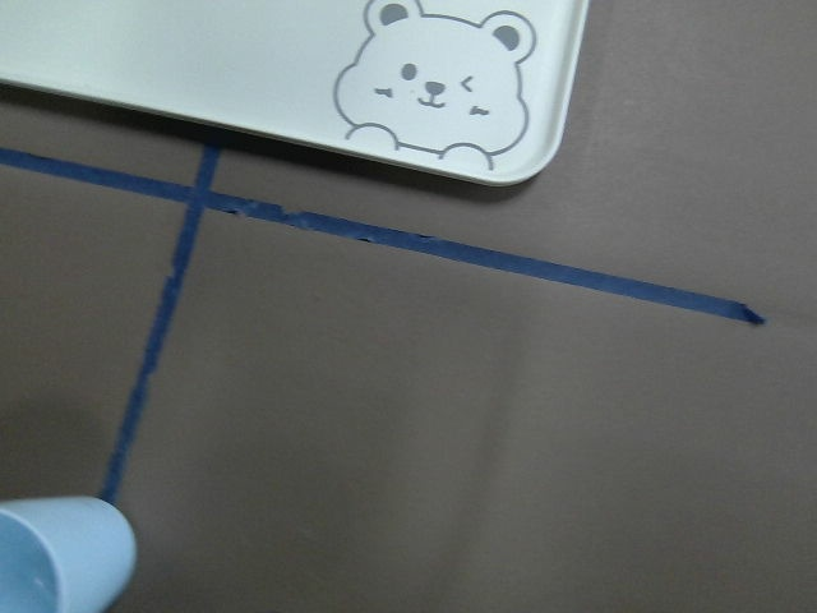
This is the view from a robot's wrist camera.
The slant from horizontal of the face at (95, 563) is 83 deg.
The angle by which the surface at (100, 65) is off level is 2 deg.
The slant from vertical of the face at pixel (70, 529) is 7 deg.
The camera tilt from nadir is 8 deg.
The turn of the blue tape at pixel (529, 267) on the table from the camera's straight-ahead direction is 76 deg.
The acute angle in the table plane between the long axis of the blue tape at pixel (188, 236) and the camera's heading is 15 deg.
